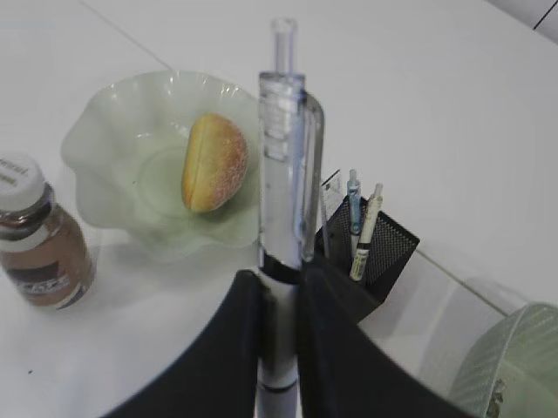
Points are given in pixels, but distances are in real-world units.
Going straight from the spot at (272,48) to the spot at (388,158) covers 230 millimeters.
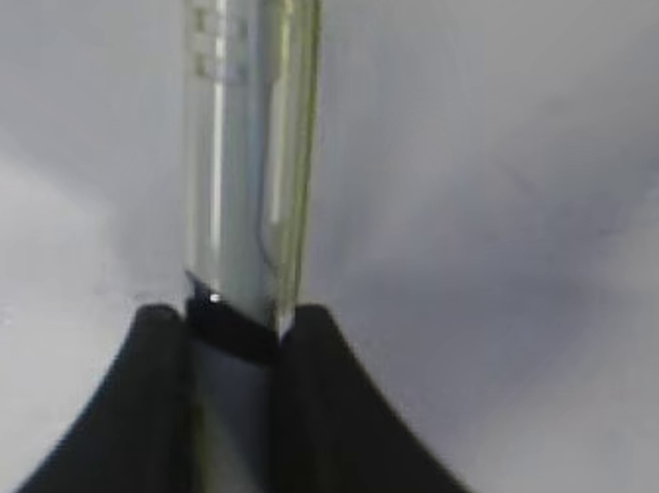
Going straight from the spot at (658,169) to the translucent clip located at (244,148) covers 65 millimeters.
